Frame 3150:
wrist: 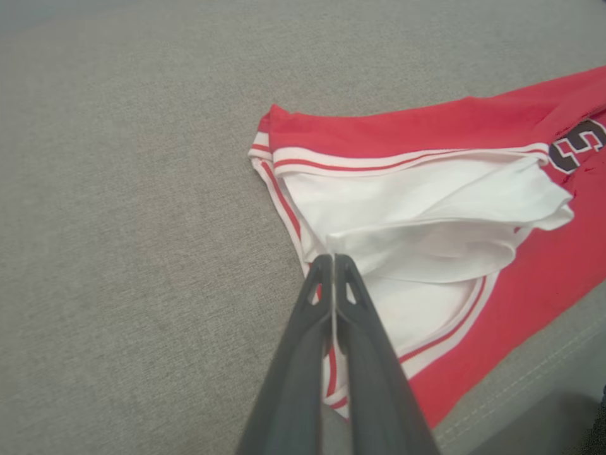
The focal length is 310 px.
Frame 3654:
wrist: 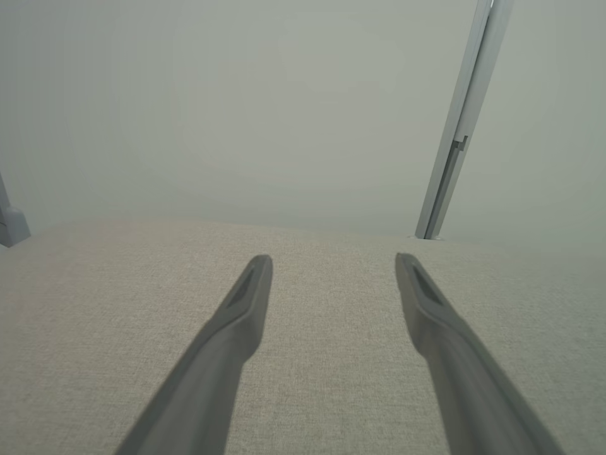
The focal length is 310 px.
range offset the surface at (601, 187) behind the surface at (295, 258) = 326 millimeters
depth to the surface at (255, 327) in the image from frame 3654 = 82 millimeters
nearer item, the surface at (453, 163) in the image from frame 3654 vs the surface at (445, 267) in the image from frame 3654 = the surface at (445, 267) in the image from frame 3654
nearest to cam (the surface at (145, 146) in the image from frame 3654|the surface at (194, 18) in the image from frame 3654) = the surface at (194, 18) in the image from frame 3654
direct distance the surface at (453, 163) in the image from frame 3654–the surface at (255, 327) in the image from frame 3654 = 756 millimeters
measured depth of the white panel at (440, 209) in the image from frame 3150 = 150 millimeters
